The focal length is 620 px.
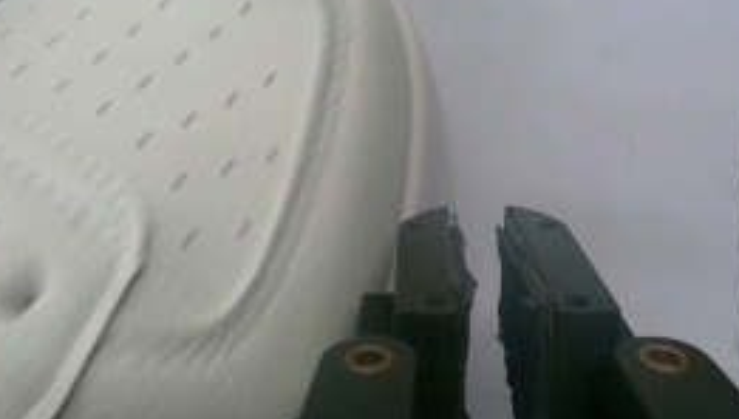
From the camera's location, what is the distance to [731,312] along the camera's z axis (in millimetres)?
128

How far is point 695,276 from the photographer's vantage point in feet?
0.435

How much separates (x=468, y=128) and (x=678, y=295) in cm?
6.4

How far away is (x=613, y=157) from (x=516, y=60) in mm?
37

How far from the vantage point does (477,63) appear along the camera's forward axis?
0.163 m

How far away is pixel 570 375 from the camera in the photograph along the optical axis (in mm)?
73

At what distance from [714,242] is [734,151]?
0.081 feet

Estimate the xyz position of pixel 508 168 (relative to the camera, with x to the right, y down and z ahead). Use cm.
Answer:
(3.5, -1.0, 15.0)

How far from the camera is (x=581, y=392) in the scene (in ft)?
0.240

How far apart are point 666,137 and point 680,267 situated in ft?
0.110

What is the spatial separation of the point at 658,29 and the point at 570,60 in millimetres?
26

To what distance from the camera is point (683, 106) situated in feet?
0.490

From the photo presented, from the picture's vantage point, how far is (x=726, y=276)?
0.131m

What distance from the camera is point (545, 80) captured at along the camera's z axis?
158 mm

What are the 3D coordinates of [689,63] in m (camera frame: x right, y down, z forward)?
(0.083, -0.038, 0.154)

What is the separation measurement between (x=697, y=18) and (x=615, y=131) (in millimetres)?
43

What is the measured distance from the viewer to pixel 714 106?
0.485 feet

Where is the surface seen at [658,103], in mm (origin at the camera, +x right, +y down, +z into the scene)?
(73, -27, 151)
